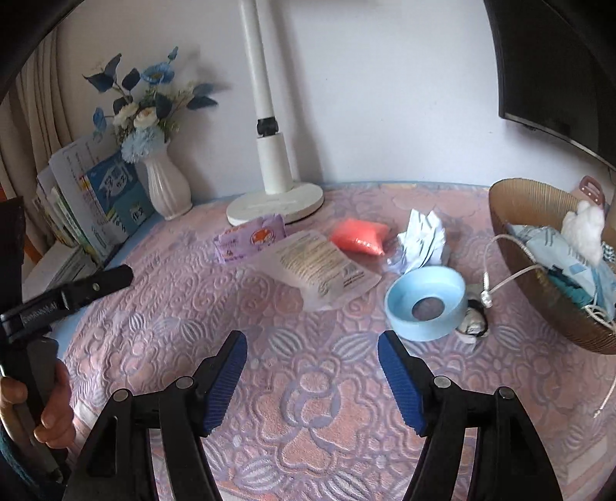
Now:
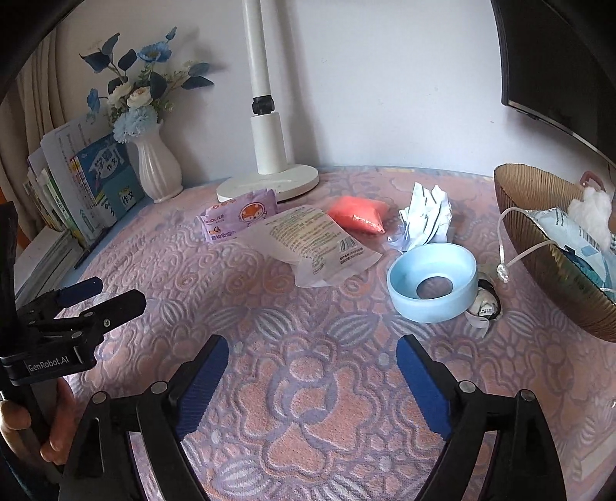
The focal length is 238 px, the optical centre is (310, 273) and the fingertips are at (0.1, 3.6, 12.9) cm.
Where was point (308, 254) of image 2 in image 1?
[315, 282]
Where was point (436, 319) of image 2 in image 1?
[429, 337]
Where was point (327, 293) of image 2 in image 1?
[332, 314]
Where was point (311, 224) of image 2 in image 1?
[316, 252]
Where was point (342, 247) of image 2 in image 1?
[344, 273]
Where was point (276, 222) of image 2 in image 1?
[285, 251]
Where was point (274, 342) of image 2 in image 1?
[286, 358]
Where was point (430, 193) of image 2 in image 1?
[425, 218]
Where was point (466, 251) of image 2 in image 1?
[457, 273]
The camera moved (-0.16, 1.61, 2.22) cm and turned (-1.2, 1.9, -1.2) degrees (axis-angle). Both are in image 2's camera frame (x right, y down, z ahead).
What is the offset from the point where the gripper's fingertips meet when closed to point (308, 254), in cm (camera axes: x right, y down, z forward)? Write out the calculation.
Same point in image 1: (315, 282)
Lens distortion: small
Without the rotation = (315, 282) rotated by (1.2, -1.9, 1.2) degrees = (307, 277)
Disparity in y = 277 - 254 = 23 px
Pixels from centre = 277 - 273 = 4 px
Depth = (focal length · move down - pixels from centre · move ahead) / disparity = (238 · 1.61 - 4 · 2.22) / 23 = (383.18 - 8.88) / 23 = 374.3 / 23 = 16.3 cm
Right of the camera = (x - centre x) · depth / focal length = (308 - 310) · 16.3 / 238 = -0.1 cm
Down from the camera = (y - centre y) · depth / focal length = (254 - 273) · 16.3 / 238 = -1.3 cm
Offset = (right, down, depth) - fingertips = (-0.1, -1.3, 16.3) - (0.1, 3.6, 12.9) = (-0.2, -4.9, 3.4) cm
Between the fingers? no
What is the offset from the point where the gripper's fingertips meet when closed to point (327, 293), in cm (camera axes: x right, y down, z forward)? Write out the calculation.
Same point in image 1: (332, 314)
Lens distortion: small
Without the rotation = (332, 314) rotated by (1.2, -1.9, 1.2) degrees = (323, 309)
Disparity in y = 309 - 293 = 16 px
Pixels from centre = 309 - 273 = 36 px
Depth = (focal length · move down - pixels from centre · move ahead) / disparity = (238 · 1.61 - 36 · 2.22) / 16 = (383.18 - 79.92) / 16 = 303.26 / 16 = 19.0 cm
Right of the camera = (x - centre x) · depth / focal length = (327 - 310) · 19.0 / 238 = 1.4 cm
Down from the camera = (y - centre y) · depth / focal length = (293 - 273) · 19.0 / 238 = 1.6 cm
Offset = (right, down, depth) - fingertips = (1.4, 1.6, 19.0) - (0.1, 3.6, 12.9) = (1.3, -2.0, 6.1) cm
Between the fingers? no
